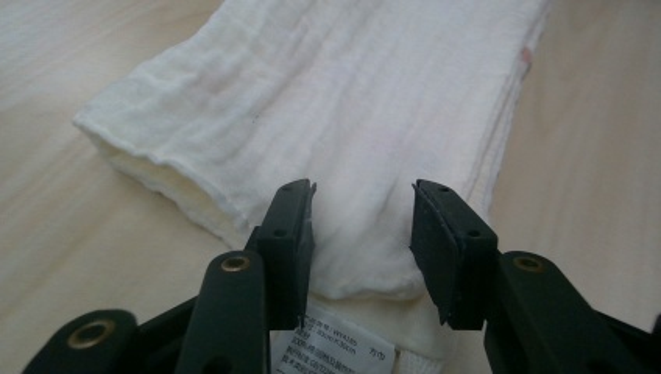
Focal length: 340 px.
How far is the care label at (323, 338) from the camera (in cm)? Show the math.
Actual span ≈ 2.5 cm
Edges: (276, 338), (379, 338)
Apparent span = 379 - 276 = 103 px
Depth = focal length × actual span / apparent span = 340 × 2.5 / 103 = 8.3 cm
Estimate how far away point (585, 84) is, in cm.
15.7
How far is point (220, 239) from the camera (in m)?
0.094
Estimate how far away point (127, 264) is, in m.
0.104
